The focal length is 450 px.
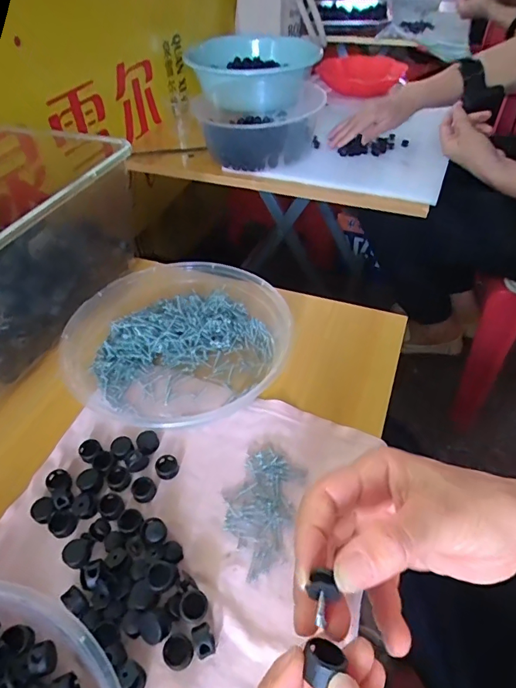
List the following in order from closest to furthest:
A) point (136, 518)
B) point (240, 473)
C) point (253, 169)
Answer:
point (136, 518), point (240, 473), point (253, 169)

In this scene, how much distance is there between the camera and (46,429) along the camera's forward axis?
0.382 meters

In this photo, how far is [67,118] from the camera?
2.398ft

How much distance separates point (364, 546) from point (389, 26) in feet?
4.568

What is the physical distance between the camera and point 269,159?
2.551ft

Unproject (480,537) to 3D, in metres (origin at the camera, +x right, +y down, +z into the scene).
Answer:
(0.105, 0.091, 0.210)

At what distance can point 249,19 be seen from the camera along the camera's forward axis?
3.987 ft

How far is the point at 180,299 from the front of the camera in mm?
437

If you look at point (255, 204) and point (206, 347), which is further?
point (255, 204)

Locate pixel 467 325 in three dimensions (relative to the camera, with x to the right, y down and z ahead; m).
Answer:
(0.523, -0.046, 1.113)

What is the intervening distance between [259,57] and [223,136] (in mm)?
441

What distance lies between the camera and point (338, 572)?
188 mm

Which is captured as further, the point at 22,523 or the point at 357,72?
the point at 357,72

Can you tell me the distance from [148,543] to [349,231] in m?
1.098

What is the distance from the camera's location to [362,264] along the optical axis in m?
1.282

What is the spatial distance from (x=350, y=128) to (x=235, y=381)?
0.649 m

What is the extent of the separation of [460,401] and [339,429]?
2.071 feet

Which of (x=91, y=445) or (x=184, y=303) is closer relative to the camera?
(x=91, y=445)

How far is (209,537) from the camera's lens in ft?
1.030

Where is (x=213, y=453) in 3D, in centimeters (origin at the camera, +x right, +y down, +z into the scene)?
(-3.6, 8.9, 36.0)

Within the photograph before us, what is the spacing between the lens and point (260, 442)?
1.194 feet

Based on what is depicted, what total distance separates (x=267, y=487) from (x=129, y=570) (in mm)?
109

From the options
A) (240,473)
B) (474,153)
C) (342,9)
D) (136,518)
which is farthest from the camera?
(342,9)
